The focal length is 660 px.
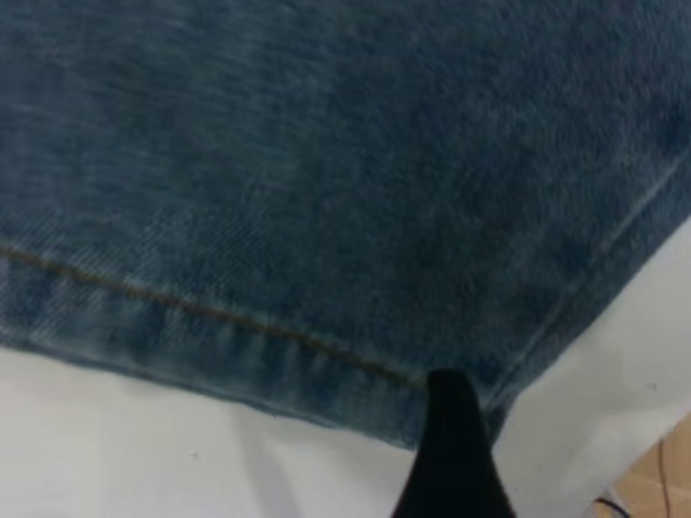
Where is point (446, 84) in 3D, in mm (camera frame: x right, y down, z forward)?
(15, -28, 103)

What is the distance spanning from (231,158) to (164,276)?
0.02 meters

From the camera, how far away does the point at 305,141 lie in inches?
4.10

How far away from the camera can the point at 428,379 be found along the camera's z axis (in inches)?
4.80

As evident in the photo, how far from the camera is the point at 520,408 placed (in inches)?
5.25

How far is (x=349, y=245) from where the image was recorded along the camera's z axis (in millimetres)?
111

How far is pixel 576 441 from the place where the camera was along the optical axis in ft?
0.46

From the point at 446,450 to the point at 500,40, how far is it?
0.06m

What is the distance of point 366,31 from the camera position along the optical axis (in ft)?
0.33

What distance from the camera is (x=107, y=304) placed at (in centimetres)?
10.6

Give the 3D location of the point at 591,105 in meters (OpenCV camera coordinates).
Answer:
(0.038, -0.026, 0.106)

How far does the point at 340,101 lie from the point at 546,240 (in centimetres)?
4.3

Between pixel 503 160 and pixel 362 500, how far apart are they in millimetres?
74

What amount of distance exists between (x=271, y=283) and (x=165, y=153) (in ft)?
0.09

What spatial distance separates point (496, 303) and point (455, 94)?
0.04 metres

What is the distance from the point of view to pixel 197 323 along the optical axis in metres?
0.11

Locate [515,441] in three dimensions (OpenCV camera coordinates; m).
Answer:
(0.034, 0.036, 0.138)

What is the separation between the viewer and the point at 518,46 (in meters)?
0.10
